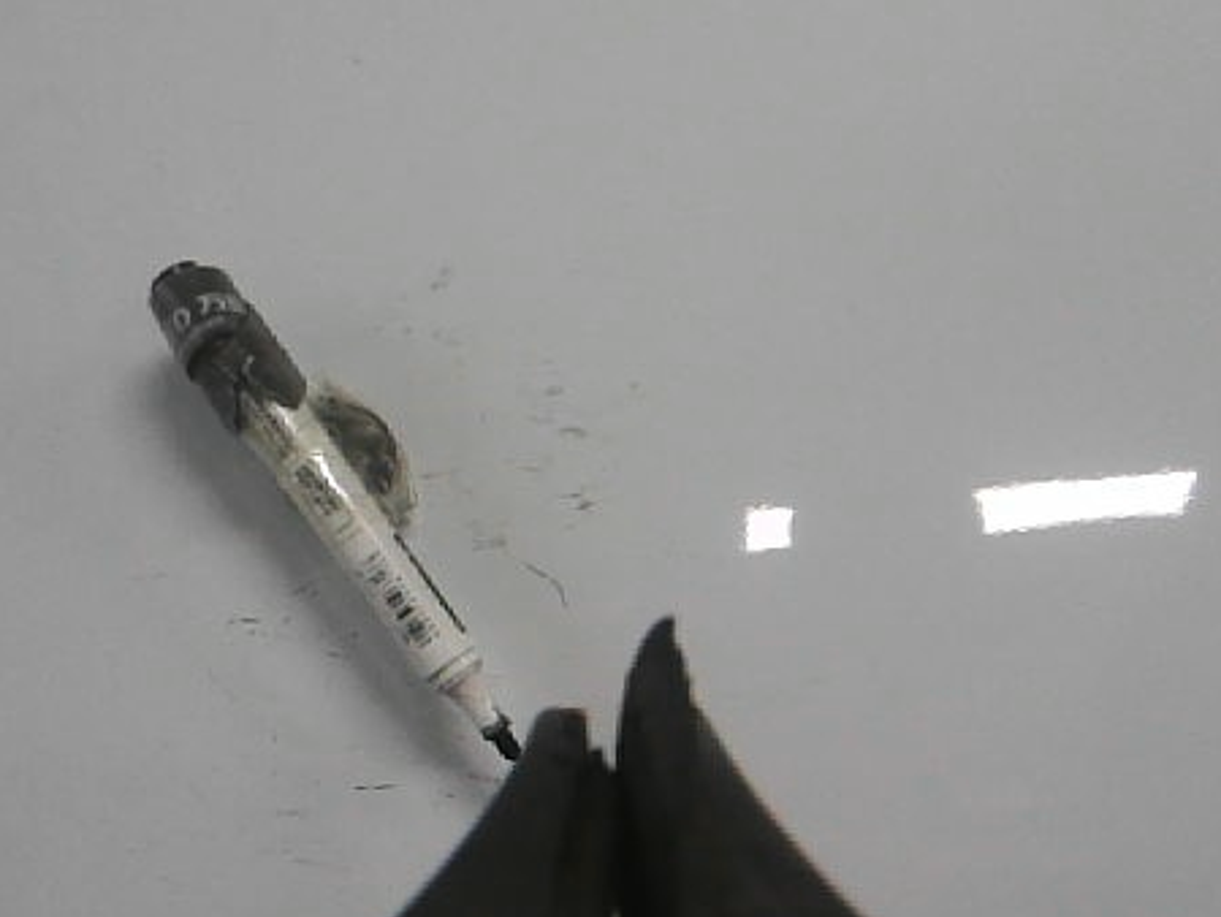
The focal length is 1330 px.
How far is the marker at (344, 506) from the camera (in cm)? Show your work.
Real size: about 13.1 cm
Edge pixels: (166, 268), (509, 726)
Size in pixels = sqrt((509 - 166)^2 + (726 - 268)^2) = 572 px
Depth = focal length * real size / size in pixels = 1330 * 13.1 / 572 = 30.5 cm
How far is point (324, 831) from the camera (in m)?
0.320
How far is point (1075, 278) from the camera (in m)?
0.331
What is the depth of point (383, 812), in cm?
32.0
